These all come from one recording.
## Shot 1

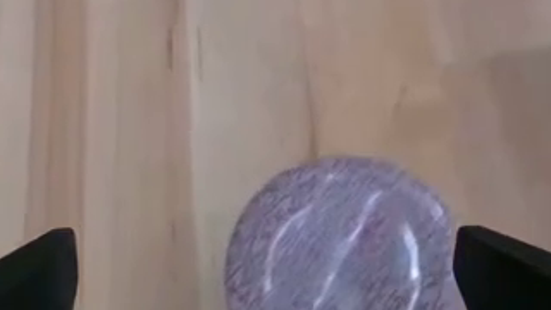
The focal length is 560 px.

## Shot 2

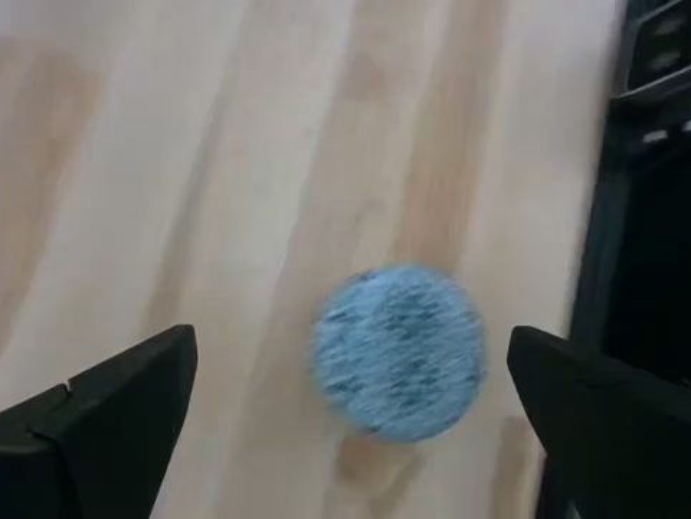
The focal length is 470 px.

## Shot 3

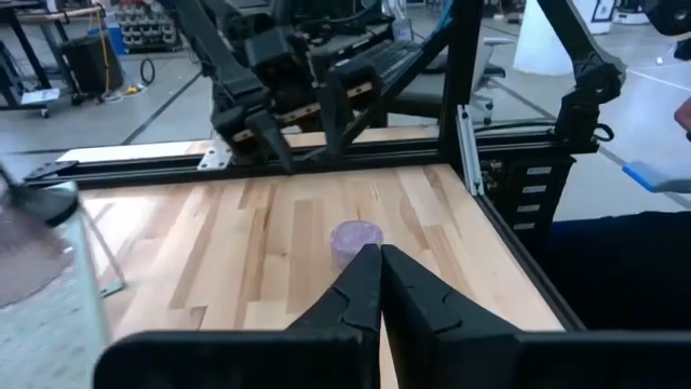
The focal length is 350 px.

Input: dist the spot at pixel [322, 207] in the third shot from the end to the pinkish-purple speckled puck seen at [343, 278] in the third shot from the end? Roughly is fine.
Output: The pinkish-purple speckled puck seen at [343, 278] in the third shot from the end lies at a distance from the spot at pixel [322, 207] in the third shot from the end of about 2 cm.
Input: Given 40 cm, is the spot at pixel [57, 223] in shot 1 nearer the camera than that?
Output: yes
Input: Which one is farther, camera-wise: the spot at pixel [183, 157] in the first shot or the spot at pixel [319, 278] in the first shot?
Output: Of the pair the spot at pixel [183, 157] in the first shot and the spot at pixel [319, 278] in the first shot, the one farther out is the spot at pixel [183, 157] in the first shot.
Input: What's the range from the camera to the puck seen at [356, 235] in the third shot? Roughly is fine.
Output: From the lens, the puck seen at [356, 235] in the third shot is about 41 cm away.
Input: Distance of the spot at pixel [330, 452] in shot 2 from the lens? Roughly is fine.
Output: The camera depth at the spot at pixel [330, 452] in shot 2 is 19 cm.
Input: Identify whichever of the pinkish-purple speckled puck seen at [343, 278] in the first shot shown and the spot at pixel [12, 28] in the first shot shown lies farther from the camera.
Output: Of the pinkish-purple speckled puck seen at [343, 278] in the first shot shown and the spot at pixel [12, 28] in the first shot shown, the more distant from the viewpoint is the spot at pixel [12, 28] in the first shot shown.
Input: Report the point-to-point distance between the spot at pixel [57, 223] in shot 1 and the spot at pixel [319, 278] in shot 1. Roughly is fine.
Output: A straight line from the spot at pixel [57, 223] in shot 1 to the spot at pixel [319, 278] in shot 1 would be 12 cm long.
